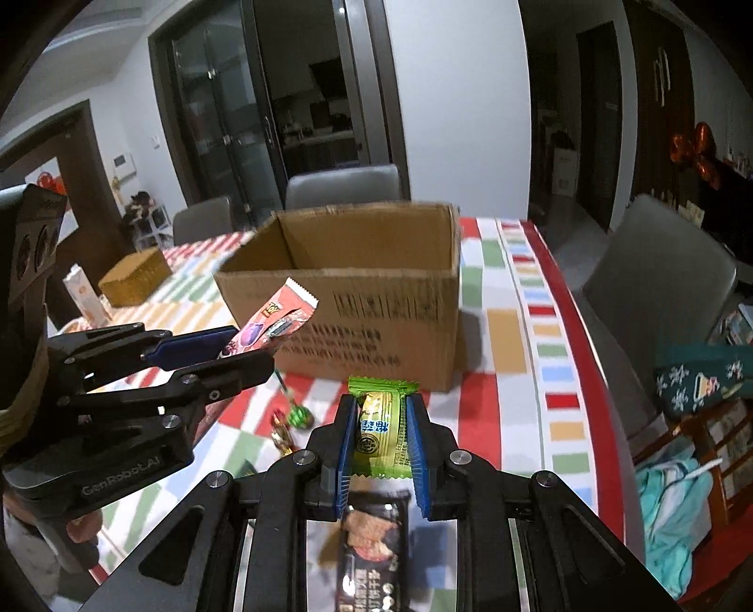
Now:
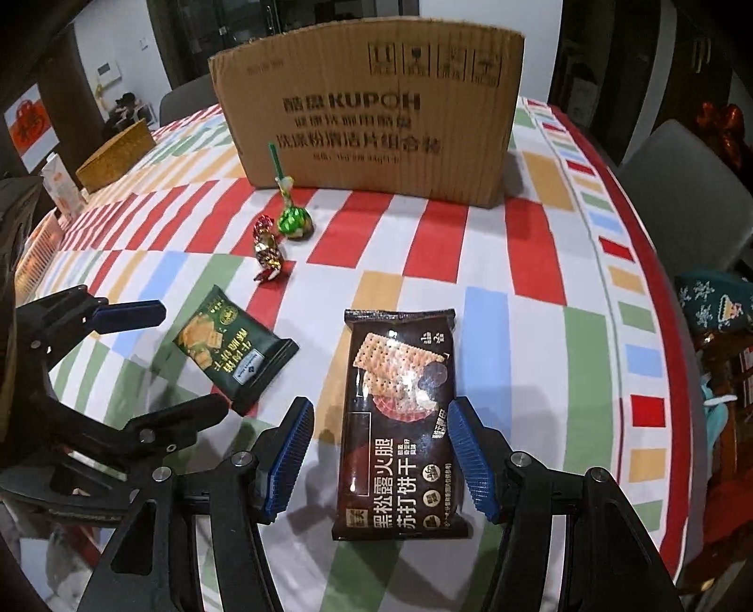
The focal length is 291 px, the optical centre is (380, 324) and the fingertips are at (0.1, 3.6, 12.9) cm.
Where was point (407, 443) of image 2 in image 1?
[374, 572]
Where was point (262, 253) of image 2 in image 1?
[278, 443]
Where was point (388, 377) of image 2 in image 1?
[363, 535]
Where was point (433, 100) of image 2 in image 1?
[390, 334]
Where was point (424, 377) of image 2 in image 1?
[385, 537]
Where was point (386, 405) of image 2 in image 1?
[362, 551]
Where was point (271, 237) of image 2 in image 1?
[284, 428]
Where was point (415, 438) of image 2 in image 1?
[379, 569]
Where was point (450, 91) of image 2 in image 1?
[401, 327]
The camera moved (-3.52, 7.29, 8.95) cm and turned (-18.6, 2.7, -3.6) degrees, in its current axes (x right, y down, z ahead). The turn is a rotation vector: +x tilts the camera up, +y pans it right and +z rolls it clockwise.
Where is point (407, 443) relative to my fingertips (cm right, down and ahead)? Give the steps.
Match in image 1: (374, 572)
Lens distortion: too large to triangulate
Depth by eye ~ 12.1 cm
Right of the camera ~ 1.2 cm
Down from the camera ~ 5.3 cm
From the fingertips = (right, down, depth) - fingertips = (1.2, 5.3, 12.1) - (0.1, 3.6, 12.9) = (1.1, 1.7, -0.8) cm
Would the fingertips close on that exact spot? maybe
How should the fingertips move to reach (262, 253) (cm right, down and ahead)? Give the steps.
Match in image 1: (278, 443)
Lens distortion: too large to triangulate
Depth by eye ~ 18.2 cm
Right of the camera ~ -8.0 cm
Down from the camera ~ -4.8 cm
From the fingertips = (right, down, depth) - fingertips = (-8.0, -4.8, 18.2) - (0.1, 3.6, 12.9) = (-8.1, -8.4, 5.3) cm
Would the fingertips close on that exact spot? no
